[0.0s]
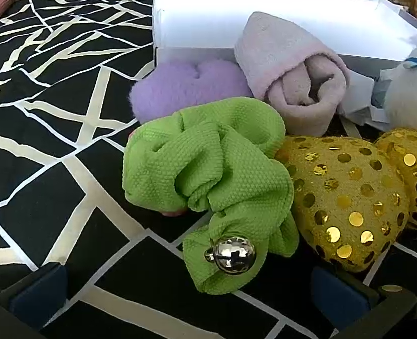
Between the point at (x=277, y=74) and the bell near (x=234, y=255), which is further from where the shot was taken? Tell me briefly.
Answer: That's the point at (x=277, y=74).
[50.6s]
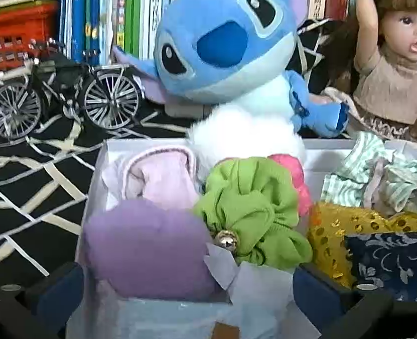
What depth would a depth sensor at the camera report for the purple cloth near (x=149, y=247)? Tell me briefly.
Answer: Looks like 7.6 inches.
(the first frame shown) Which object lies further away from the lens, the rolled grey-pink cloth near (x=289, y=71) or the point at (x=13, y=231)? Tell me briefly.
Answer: The rolled grey-pink cloth near (x=289, y=71) is farther.
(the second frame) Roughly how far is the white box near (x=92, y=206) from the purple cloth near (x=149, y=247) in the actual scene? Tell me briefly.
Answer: ~2.3 inches
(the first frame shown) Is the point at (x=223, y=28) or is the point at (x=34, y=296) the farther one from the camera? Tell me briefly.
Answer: The more distant is the point at (x=223, y=28).
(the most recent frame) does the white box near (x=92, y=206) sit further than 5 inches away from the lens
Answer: Yes
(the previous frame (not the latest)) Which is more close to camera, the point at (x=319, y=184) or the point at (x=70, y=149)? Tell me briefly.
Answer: Should be the point at (x=319, y=184).
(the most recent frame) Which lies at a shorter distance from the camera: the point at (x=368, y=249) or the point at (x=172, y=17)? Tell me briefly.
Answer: The point at (x=368, y=249) is in front.
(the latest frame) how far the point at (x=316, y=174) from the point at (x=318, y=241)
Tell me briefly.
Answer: About 4.6 inches.
